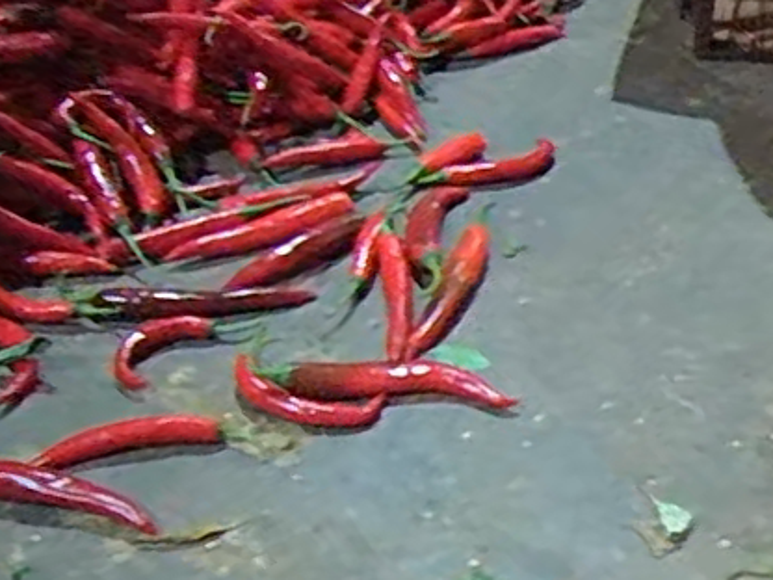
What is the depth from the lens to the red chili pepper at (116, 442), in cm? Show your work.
Opposite edges: (32, 459), (221, 428)
True size parallel to the image plane ≈ 11.2 cm
Size in the image = sqrt((221 - 32)^2 + (459 - 428)^2) = 192 px
Focal length ≈ 1060 px
Distance = focal length * true size / size in the image = 1060 * 11.2 / 192 = 61.8 cm
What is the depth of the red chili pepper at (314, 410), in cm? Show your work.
Opposite edges: (233, 374), (379, 416)
True size parallel to the image plane ≈ 9.2 cm
Size in the image = sqrt((379 - 233)^2 + (416 - 374)^2) = 152 px
Distance = focal length * true size / size in the image = 1060 * 9.2 / 152 = 64.2 cm
